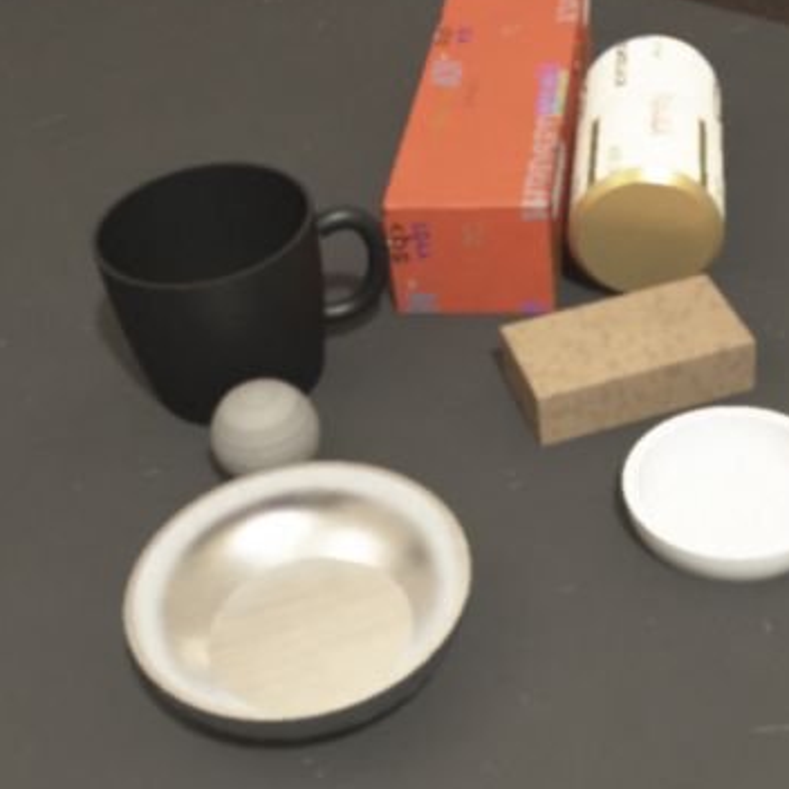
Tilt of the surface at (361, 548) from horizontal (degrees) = 29
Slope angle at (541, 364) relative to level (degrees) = 0
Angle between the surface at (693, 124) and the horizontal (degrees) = 39
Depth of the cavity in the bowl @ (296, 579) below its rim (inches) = 1
